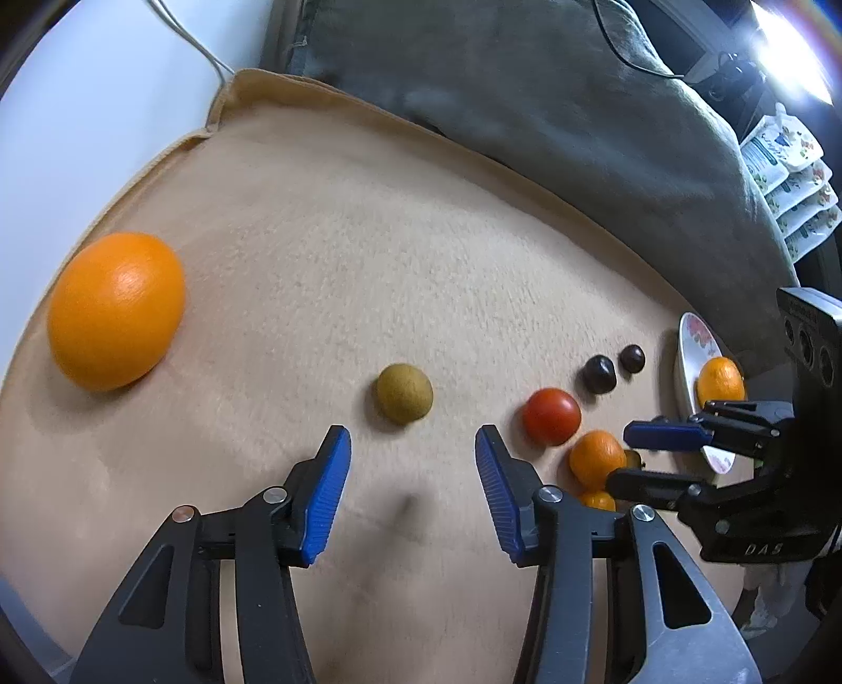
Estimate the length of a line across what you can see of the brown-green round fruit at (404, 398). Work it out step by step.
Physical size ≈ 2.8 cm
Edges: (388, 365), (416, 421)
Size in the image = √((416 - 388)² + (421 - 365)²) = 63 px
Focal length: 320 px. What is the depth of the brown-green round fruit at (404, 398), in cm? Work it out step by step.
Depth = focal length × physical size / size in the image = 320 × 2.8 / 63 = 14.2 cm
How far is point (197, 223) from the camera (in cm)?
15.0
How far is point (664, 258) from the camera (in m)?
0.25
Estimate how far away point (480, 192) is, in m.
0.24
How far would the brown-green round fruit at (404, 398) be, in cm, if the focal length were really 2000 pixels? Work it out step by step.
Depth = focal length × physical size / size in the image = 2000 × 2.8 / 63 = 88.9 cm
